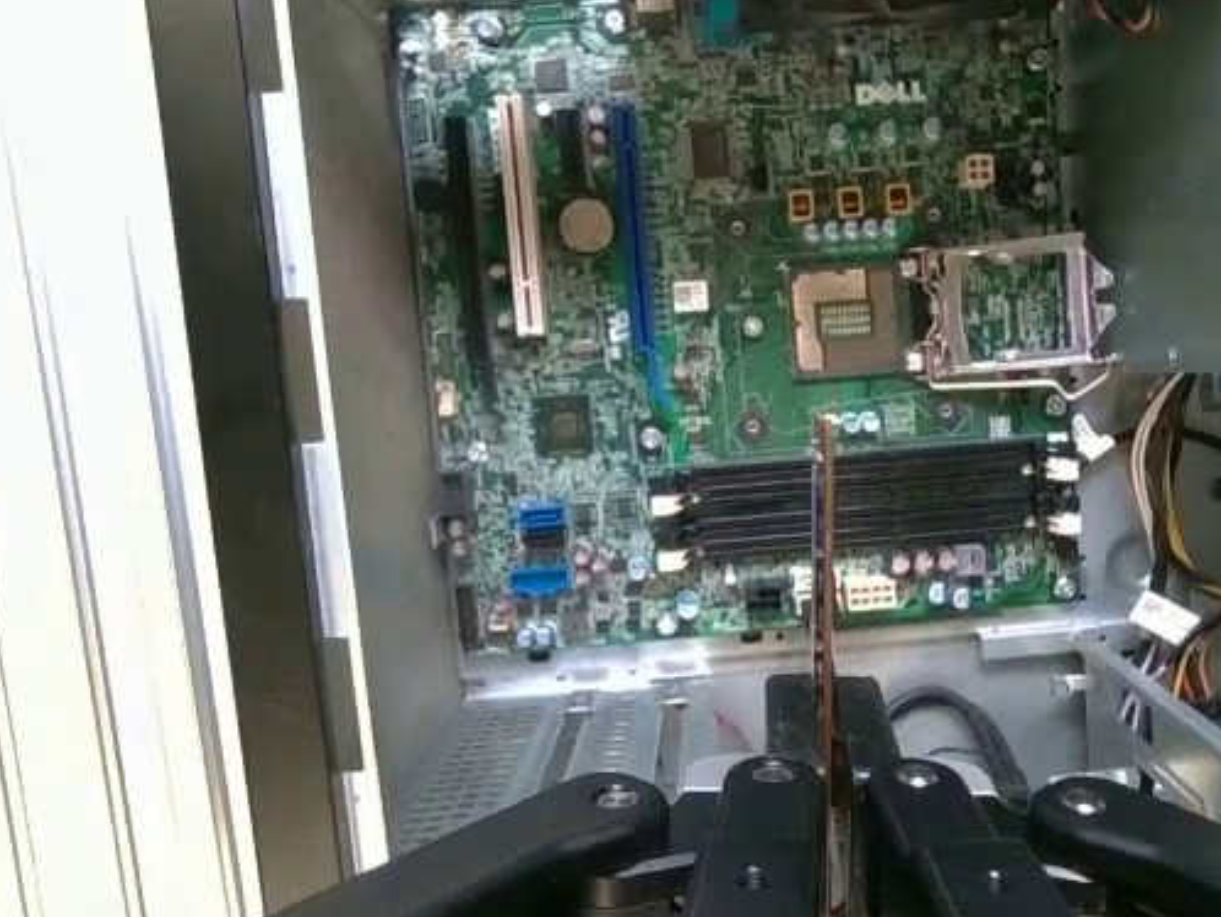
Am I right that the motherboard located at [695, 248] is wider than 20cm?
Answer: Yes.
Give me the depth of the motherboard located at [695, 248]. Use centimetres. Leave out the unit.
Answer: 36.6
